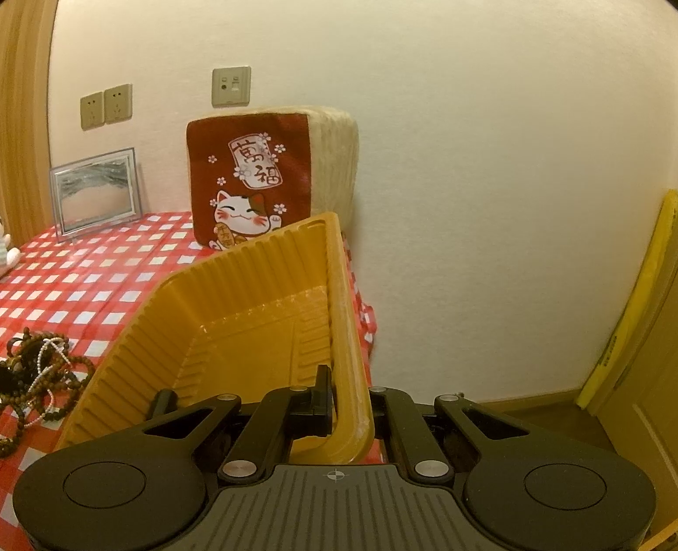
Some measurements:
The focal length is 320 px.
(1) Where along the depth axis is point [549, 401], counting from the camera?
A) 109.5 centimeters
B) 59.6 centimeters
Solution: A
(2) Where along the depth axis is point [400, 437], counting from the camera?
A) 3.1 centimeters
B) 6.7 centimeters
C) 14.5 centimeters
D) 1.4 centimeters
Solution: B
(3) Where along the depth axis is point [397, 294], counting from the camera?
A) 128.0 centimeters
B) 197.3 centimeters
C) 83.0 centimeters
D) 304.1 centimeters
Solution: C
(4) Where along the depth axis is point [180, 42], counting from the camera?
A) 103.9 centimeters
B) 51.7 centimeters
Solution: B
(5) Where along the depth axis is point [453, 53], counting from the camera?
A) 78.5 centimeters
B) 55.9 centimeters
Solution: B
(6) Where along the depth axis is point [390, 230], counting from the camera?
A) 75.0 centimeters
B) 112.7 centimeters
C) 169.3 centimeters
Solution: A
